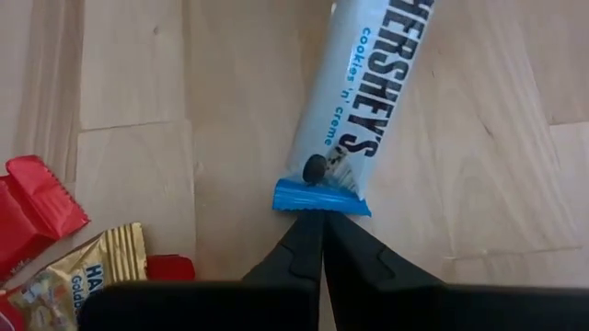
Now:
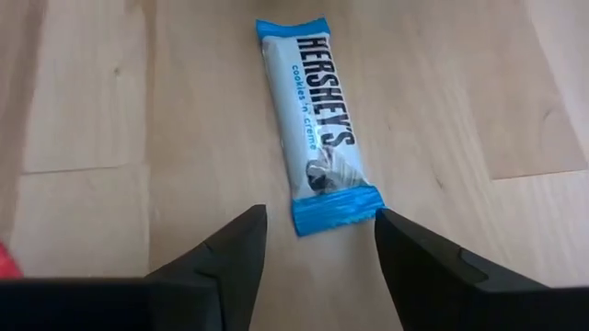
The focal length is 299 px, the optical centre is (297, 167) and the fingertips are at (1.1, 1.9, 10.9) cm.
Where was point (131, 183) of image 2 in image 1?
[174, 137]
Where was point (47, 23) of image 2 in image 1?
out of view
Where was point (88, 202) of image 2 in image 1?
[138, 155]
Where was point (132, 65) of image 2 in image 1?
[170, 24]
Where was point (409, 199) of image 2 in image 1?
[453, 149]
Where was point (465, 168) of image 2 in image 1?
[517, 115]
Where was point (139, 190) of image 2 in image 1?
[182, 144]
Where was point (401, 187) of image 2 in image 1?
[444, 137]
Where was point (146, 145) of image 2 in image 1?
[186, 101]
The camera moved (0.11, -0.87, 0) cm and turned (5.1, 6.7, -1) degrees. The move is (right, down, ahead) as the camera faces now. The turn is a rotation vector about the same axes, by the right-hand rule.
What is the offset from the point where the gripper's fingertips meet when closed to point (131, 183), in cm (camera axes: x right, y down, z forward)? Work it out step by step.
Same point in image 1: (174, 137)
Lens distortion: small
Without the rotation = (174, 137) rotated by (-5.1, -6.7, 1) degrees = (132, 160)
Disparity in y = 160 - 183 = -23 px
Pixels from centre = 160 - 167 = -7 px
Depth = (focal length * move down - pixels from centre * move ahead) / disparity = (299 * (-0.87) - (-7) * 0) / (-23) = (-260.13 - 0) / (-23) = -260.13 / (-23) = 11.3 cm
Right of the camera = (x - centre x) * depth / focal length = (131 - 297) * 11.3 / 299 = -6.3 cm
Down from the camera = (y - centre y) * depth / focal length = (183 - 167) * 11.3 / 299 = 0.6 cm
Offset = (right, down, depth) - fingertips = (-6.3, 0.6, 11.3) - (1.1, 1.9, 10.9) = (-7.4, -1.3, 0.4) cm
Is that point where the fingertips would close? no
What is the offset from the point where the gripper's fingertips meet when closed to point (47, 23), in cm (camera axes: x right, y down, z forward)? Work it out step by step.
Same point in image 1: out of view, so can't triangulate
Depth by eye ≈ 12.9 cm
Right of the camera = (x - centre x) * depth / focal length = (47 - 297) * 12.9 / 299 = -10.8 cm
Down from the camera = (y - centre y) * depth / focal length = (23 - 167) * 12.9 / 299 = -6.2 cm
Offset = (right, down, depth) - fingertips = (-10.8, -6.2, 12.9) - (1.1, 1.9, 10.9) = (-11.9, -8.1, 2.0) cm
Is that point where the fingertips would close? no
